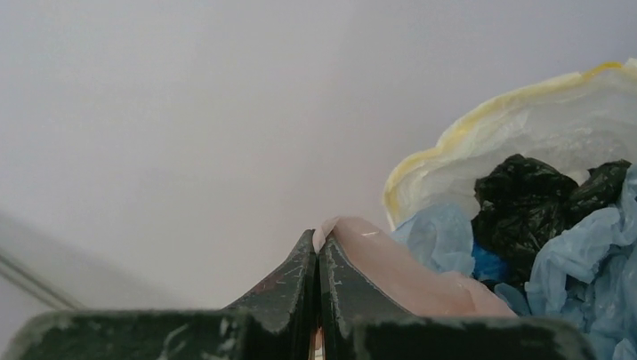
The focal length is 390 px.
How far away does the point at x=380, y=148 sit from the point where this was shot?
527 millimetres
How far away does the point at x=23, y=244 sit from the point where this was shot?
779 millimetres
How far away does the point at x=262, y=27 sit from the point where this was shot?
469 millimetres
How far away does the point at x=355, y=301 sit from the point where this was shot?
81 millimetres
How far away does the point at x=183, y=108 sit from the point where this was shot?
543 millimetres
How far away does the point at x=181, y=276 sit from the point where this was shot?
758 millimetres
